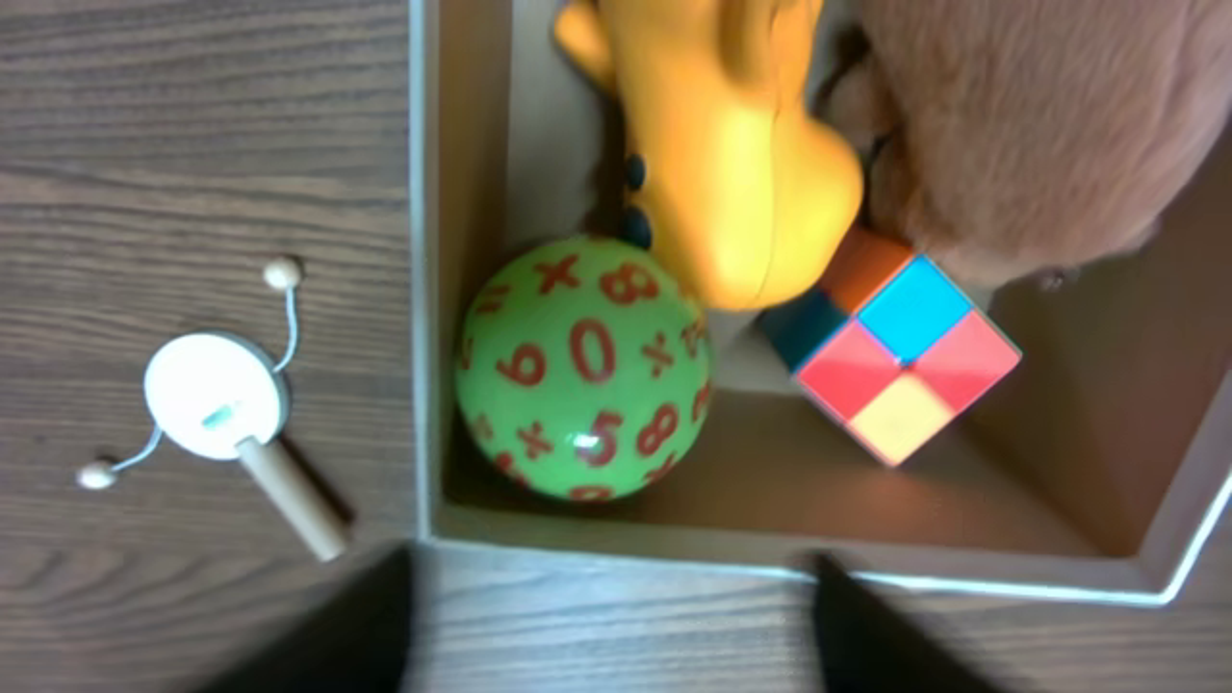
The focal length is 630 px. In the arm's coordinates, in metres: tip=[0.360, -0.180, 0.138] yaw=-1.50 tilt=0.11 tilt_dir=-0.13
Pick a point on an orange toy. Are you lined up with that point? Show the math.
Orange toy: at (745, 181)
Where the gripper would land: (610, 426)
Error right in the image ~ 0.034 m
Error up in the image ~ 0.051 m
Image right, in the arm's axes = (cos(yaw), sin(yaw)) = (cos(-1.50), sin(-1.50)) = (0.071, -0.997)
Image up, in the arm's axes = (-sin(yaw), cos(yaw)) = (0.997, 0.071)
Move = error right * image right + error up * image up = 0.034 * (0.071, -0.997) + 0.051 * (0.997, 0.071) = (0.053, -0.030) m
New position = tip + move = (0.360, -0.180) + (0.053, -0.030) = (0.413, -0.210) m
Distance to move = sqrt(0.053**2 + (-0.030)**2) = 0.061 m
Lined up (within 0.02 m)? 0.061 >= 0.02, so no
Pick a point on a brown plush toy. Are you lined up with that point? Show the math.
Brown plush toy: at (1042, 104)
Where the gripper would land: (610, 426)
Error right in the image ~ 0.091 m
Error up in the image ~ 0.069 m
Image right, in the arm's axes = (cos(yaw), sin(yaw)) = (cos(-1.50), sin(-1.50)) = (0.071, -0.997)
Image up, in the arm's axes = (-sin(yaw), cos(yaw)) = (0.997, 0.071)
Move = error right * image right + error up * image up = 0.091 * (0.071, -0.997) + 0.069 * (0.997, 0.071) = (0.075, -0.086) m
New position = tip + move = (0.360, -0.180) + (0.075, -0.086) = (0.435, -0.266) m
Distance to move = sqrt(0.075**2 + (-0.086)**2) = 0.114 m
Lined up (within 0.02 m)? 0.114 >= 0.02, so no
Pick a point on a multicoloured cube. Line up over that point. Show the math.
Multicoloured cube: at (892, 349)
Where the gripper would land: (610, 426)
Error right in the image ~ 0.082 m
Error up in the image ~ 0.003 m
Image right, in the arm's axes = (cos(yaw), sin(yaw)) = (cos(-1.50), sin(-1.50)) = (0.071, -0.997)
Image up, in the arm's axes = (-sin(yaw), cos(yaw)) = (0.997, 0.071)
Move = error right * image right + error up * image up = 0.082 * (0.071, -0.997) + 0.003 * (0.997, 0.071) = (0.009, -0.082) m
New position = tip + move = (0.360, -0.180) + (0.009, -0.082) = (0.369, -0.262) m
Distance to move = sqrt(0.009**2 + (-0.082)**2) = 0.082 m
Lined up already (within 0.02 m)? 0.082 >= 0.02, so no
